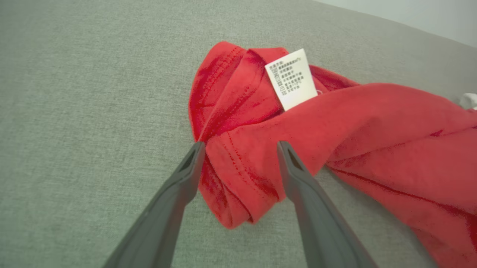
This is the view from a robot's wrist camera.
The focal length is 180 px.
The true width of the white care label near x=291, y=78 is 2.6 cm.
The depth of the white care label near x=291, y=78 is 11.8 cm.
